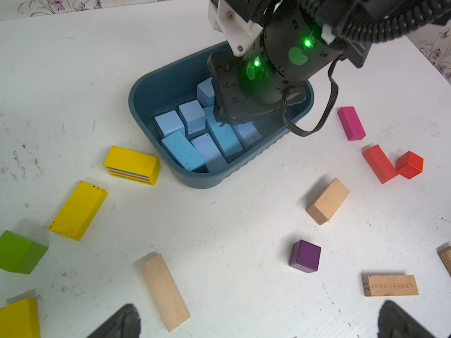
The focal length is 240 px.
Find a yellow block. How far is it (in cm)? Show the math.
Pixel: (76, 214)
Endpoints: (65, 203), (92, 219)
Span in the image = √((92 - 65)² + (219 - 203)²) = 31 px
Real span ≈ 3.4 cm
Depth = focal length · real span / span in the image = 240 · 3.4 / 31 = 26.3 cm
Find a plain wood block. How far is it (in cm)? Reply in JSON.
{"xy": [167, 298], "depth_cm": 26.6}
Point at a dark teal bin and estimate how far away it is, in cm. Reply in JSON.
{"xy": [165, 88], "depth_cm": 34.6}
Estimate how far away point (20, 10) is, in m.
0.402
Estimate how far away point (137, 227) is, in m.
0.301
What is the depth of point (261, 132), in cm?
39.4
